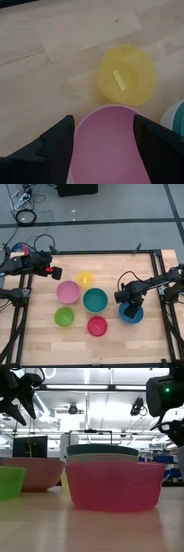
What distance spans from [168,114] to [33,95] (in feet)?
0.86

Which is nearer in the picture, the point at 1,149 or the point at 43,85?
the point at 1,149

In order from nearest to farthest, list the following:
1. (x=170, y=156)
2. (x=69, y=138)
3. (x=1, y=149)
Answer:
(x=170, y=156)
(x=69, y=138)
(x=1, y=149)

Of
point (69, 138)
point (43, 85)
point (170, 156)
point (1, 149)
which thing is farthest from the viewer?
point (43, 85)

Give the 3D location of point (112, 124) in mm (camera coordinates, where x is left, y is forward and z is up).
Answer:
(-37, 305, -59)

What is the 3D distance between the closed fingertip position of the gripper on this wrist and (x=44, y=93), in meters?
0.21

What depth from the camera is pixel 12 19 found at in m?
0.30

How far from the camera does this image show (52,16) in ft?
1.09

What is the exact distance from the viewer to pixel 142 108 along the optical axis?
0.36m

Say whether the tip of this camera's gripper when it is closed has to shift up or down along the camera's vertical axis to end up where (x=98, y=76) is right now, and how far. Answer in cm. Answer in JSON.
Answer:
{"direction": "up", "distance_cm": 5.3}

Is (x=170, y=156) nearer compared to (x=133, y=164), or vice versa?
(x=170, y=156)

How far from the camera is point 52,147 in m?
0.06

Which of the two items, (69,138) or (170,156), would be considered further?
(69,138)

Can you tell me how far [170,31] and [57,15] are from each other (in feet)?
0.96

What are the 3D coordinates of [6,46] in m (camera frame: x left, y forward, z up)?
(0.151, 0.291, 0.081)

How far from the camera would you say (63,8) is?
0.34 m

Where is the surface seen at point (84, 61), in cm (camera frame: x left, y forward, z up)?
(1.6, 33.4, 6.1)

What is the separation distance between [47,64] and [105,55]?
4.70 inches

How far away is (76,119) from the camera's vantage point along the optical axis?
1.004 feet

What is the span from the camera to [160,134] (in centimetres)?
7.7

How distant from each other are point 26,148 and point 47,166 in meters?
0.01

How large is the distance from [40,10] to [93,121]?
240 mm

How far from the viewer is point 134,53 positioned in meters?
0.38

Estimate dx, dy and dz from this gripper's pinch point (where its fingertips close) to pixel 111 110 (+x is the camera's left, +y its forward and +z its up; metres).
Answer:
(-0.022, 0.164, -0.011)

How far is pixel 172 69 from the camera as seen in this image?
16.09 inches

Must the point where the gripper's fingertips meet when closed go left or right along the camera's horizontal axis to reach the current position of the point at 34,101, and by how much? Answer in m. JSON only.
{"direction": "left", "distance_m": 0.110}

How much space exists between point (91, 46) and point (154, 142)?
0.29 metres
